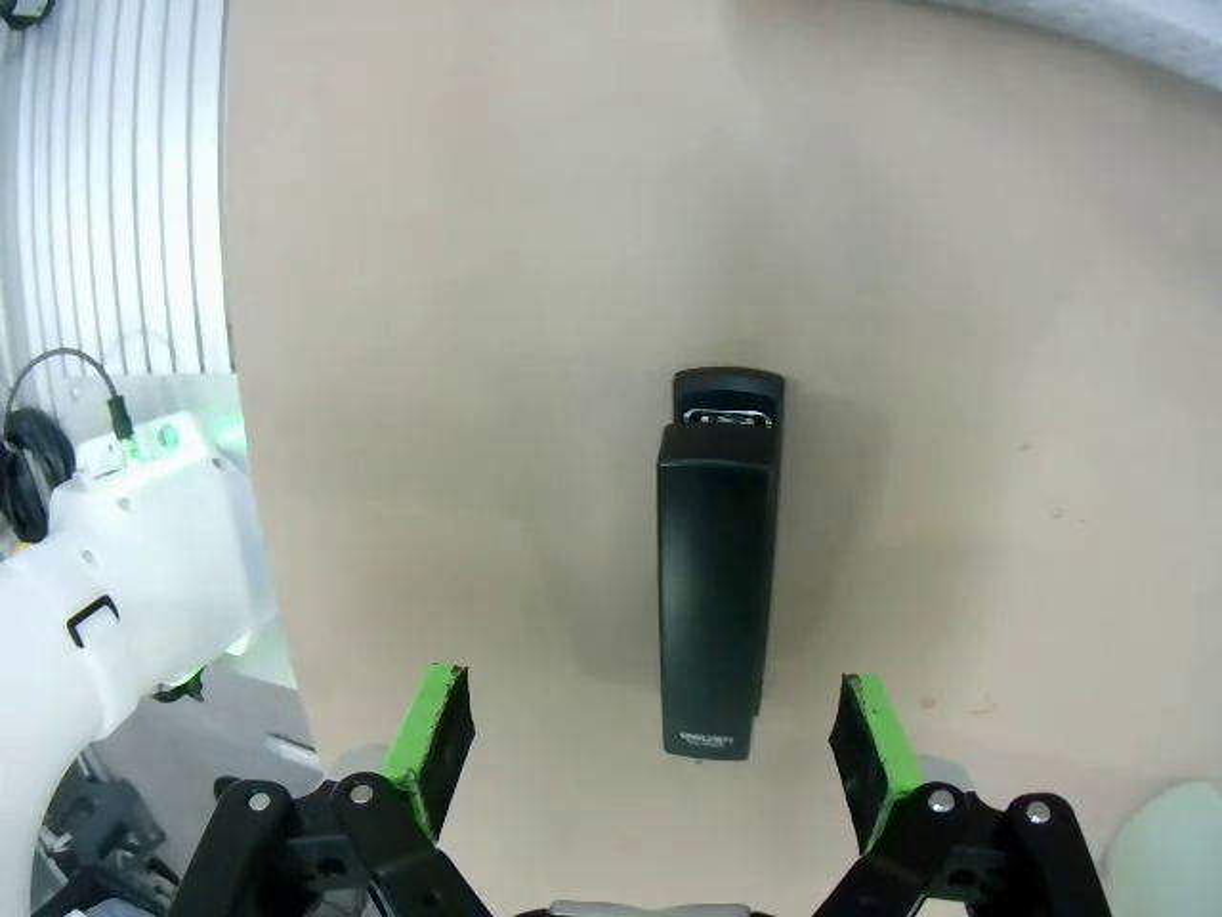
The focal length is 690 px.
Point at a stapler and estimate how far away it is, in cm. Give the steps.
Pixel: (716, 572)
Edges: (657, 559), (771, 566)
Size in the image = √((771 − 657)² + (566 − 559)²) = 114 px
Actual size ≈ 2.8 cm
Depth = focal length × actual size ÷ size in the image = 690 × 2.8 ÷ 114 = 16.9 cm
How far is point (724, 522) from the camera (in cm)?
15.9
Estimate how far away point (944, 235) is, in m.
0.171
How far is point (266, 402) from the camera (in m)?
0.238
